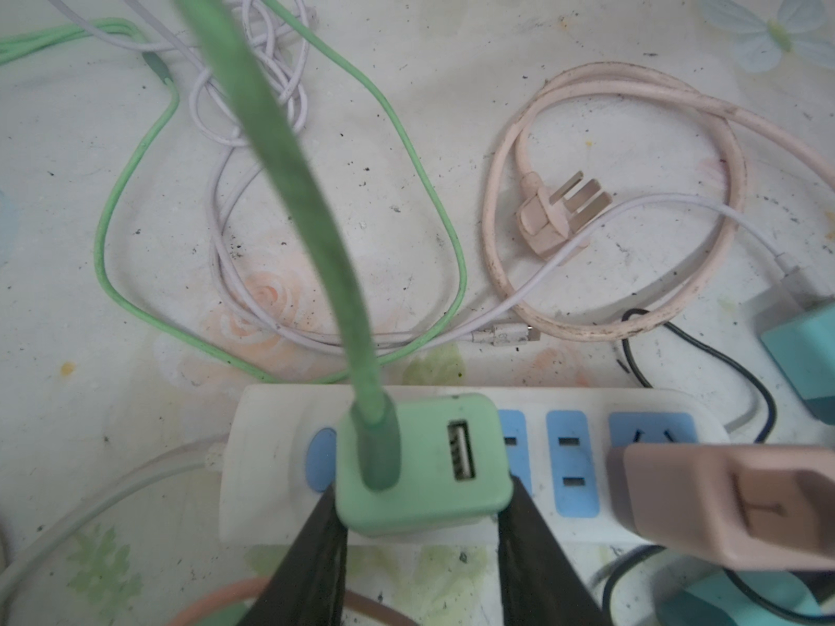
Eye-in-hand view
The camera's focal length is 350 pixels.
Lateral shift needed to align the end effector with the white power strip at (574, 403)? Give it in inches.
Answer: right by 2.3 inches
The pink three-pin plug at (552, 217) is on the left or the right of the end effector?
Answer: right
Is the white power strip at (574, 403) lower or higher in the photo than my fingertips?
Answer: higher
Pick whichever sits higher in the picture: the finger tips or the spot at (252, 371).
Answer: the spot at (252, 371)
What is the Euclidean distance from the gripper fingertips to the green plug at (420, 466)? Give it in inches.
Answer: 0.8 inches
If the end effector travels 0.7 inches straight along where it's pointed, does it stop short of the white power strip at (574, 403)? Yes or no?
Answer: yes
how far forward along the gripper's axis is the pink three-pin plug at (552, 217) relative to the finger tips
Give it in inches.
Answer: 4.0 inches
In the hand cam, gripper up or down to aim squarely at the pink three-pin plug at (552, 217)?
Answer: up
